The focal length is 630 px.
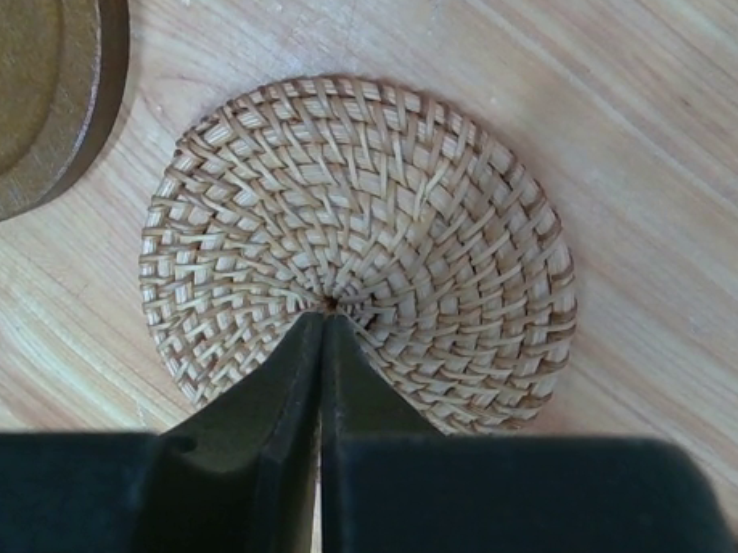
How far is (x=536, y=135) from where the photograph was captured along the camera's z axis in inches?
5.20

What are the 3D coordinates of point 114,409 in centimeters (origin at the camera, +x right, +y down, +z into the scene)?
(-7.5, 3.9, 18.4)

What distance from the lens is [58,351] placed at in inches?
7.11

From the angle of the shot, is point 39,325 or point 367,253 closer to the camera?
point 367,253

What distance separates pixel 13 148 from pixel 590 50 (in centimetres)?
13.4

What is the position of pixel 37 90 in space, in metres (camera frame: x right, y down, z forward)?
(-0.078, -0.043, 0.141)

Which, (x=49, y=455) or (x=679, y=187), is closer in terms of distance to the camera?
(x=49, y=455)

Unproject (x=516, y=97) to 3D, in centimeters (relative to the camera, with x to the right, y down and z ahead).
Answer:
(3.1, -3.8, 13.0)

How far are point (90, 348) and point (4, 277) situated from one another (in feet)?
0.105

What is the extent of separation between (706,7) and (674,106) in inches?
0.75

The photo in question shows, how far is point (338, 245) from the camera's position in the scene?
0.144 metres

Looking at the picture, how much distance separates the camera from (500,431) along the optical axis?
153 millimetres

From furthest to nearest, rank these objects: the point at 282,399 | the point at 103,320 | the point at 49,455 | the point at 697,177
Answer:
the point at 103,320 > the point at 697,177 > the point at 282,399 > the point at 49,455

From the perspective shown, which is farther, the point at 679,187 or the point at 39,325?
the point at 39,325

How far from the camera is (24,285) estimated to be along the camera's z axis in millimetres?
174

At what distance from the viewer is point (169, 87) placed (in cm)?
14.4

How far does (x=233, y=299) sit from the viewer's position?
155mm

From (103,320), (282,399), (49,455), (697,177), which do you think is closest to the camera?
(49,455)

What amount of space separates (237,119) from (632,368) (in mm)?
108

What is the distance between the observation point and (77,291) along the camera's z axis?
0.171 m

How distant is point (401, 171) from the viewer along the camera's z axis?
0.136 metres

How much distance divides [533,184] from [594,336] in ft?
0.130

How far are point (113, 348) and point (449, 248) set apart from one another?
0.101 m
